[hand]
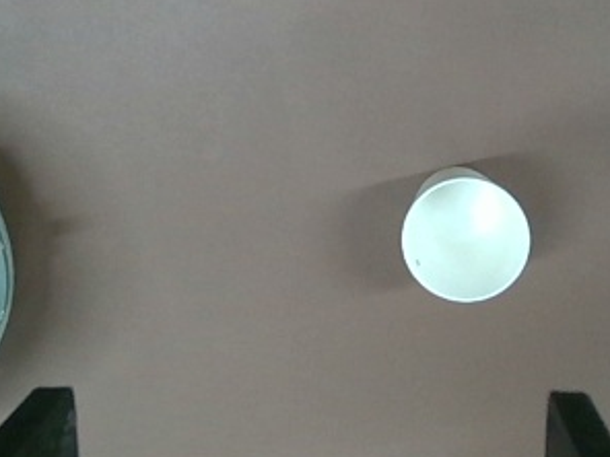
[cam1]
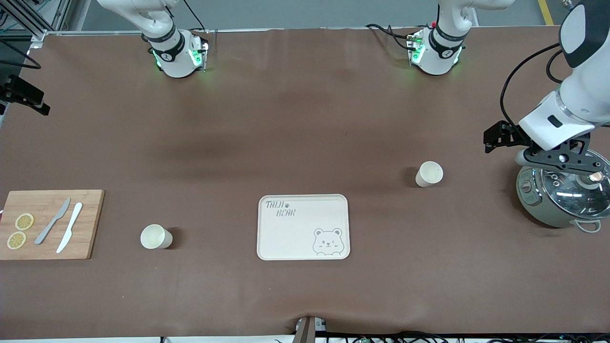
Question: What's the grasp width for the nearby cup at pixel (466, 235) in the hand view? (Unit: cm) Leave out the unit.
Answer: 8

